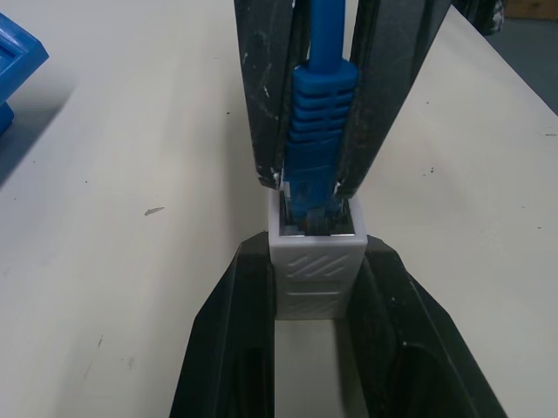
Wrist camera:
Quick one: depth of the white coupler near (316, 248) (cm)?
7.2
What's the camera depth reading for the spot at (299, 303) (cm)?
8.6
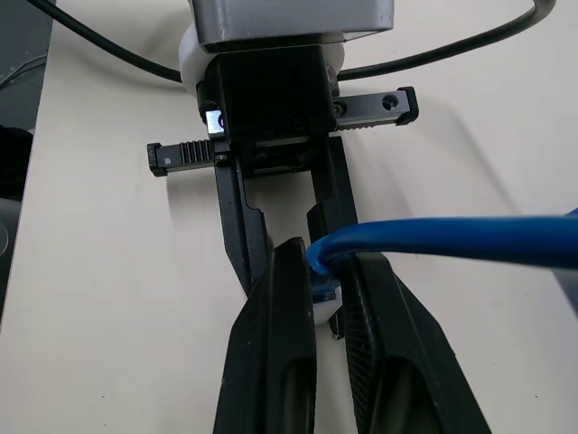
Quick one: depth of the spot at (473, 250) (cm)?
5.0
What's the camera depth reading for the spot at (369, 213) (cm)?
17.0
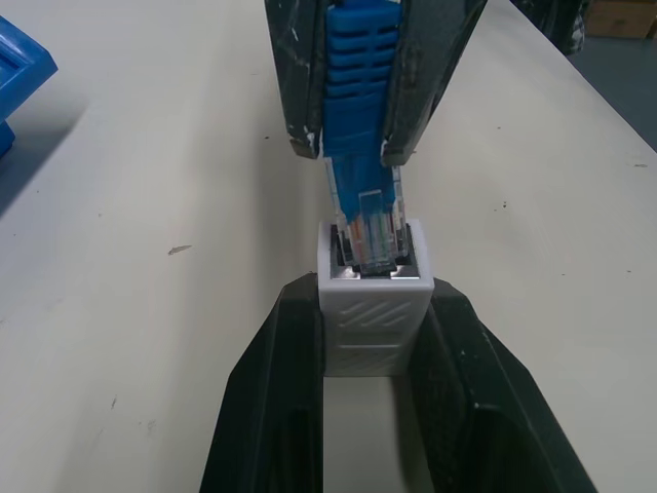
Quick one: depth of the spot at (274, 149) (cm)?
15.5
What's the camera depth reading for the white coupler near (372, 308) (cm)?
7.5
